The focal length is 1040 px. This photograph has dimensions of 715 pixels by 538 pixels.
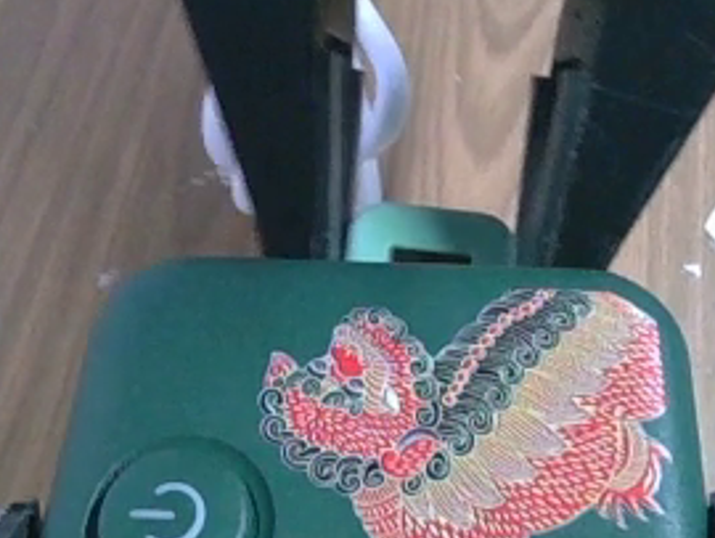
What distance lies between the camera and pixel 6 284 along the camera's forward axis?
9.42 inches

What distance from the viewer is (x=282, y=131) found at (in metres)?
0.133

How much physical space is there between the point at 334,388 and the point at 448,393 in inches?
0.39

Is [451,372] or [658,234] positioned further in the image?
[658,234]

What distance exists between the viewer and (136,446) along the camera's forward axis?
91 millimetres

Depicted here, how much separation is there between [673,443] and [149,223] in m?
0.179

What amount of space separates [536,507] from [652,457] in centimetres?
1.1

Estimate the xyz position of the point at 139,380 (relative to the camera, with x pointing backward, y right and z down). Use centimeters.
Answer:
(-9.5, -2.0, 1.0)

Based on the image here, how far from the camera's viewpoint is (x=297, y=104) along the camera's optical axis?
5.13 inches

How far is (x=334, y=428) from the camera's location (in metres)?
0.091

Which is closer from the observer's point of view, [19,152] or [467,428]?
[467,428]

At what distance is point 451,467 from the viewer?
0.088 m

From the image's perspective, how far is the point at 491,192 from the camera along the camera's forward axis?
25.4cm

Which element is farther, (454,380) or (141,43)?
(141,43)

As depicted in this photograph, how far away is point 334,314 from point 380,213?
2.50 inches

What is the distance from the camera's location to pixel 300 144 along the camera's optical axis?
13.3cm

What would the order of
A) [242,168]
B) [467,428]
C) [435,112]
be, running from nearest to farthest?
1. [467,428]
2. [242,168]
3. [435,112]

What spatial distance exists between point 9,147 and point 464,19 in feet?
0.410

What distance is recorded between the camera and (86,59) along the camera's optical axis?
27.3 centimetres

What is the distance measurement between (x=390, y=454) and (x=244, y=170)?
0.058 metres

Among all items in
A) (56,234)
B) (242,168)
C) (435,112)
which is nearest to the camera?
(242,168)

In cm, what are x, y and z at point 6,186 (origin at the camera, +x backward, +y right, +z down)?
(-25.3, -8.6, -2.0)

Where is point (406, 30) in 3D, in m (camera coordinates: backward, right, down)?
(-0.280, 0.013, -0.065)
